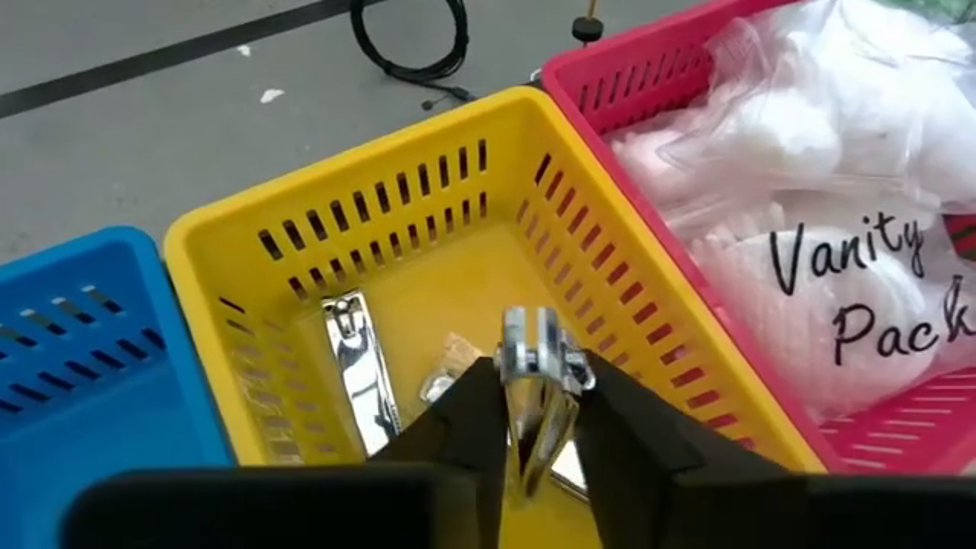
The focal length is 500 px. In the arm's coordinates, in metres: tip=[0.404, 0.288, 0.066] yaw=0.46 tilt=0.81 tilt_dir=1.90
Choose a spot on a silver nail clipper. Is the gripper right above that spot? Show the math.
Silver nail clipper: pixel (531, 374)
Where the gripper would land: (537, 365)
Error right in the image ≈ -0.006 m
Error up in the image ≈ -0.008 m
Image right, in the arm's axes = (cos(yaw), sin(yaw)) = (cos(0.46), sin(0.46)) = (0.896, 0.444)
Image up, in the arm's axes = (-sin(yaw), cos(yaw)) = (-0.444, 0.896)
Move = error right × image right + error up × image up = -0.006 × (0.896, 0.444) + (-0.008) × (-0.444, 0.896) = (-0.002, -0.010) m
New position = tip + move = (0.404, 0.288) + (-0.002, -0.010) = (0.402, 0.278) m
Length of the move = √((-0.002)² + (-0.010)²) = 0.010 m
Lined up (within 0.02 m)? 0.010 < 0.02, so yes
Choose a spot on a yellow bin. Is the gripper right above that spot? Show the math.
Yellow bin: pixel (305, 229)
Where the gripper would land: (537, 365)
Error right in the image ≈ -0.062 m
Error up in the image ≈ 0.046 m
Image right, in the arm's axes = (cos(yaw), sin(yaw)) = (cos(0.46), sin(0.46)) = (0.896, 0.444)
Image up, in the arm's axes = (-sin(yaw), cos(yaw)) = (-0.444, 0.896)
Move = error right × image right + error up × image up = -0.062 × (0.896, 0.444) + 0.046 × (-0.444, 0.896) = (-0.076, 0.014) m
New position = tip + move = (0.404, 0.288) + (-0.076, 0.014) = (0.328, 0.302) m
Length of the move = √((-0.076)² + 0.014²) = 0.077 m
Lined up (within 0.02 m)? 0.077 ≥ 0.02, so no
